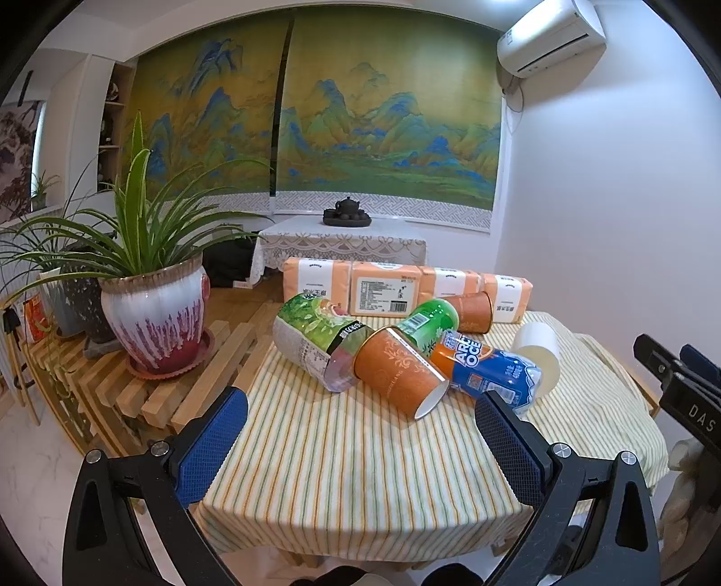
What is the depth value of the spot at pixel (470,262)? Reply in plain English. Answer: Somewhere near 183 cm.
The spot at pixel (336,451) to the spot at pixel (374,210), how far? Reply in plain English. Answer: It comes to 167 cm.
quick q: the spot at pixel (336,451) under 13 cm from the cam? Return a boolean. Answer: False
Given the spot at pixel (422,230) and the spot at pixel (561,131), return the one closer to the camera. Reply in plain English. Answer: The spot at pixel (561,131) is closer.
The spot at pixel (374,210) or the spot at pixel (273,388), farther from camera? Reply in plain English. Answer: The spot at pixel (374,210) is the farther one.
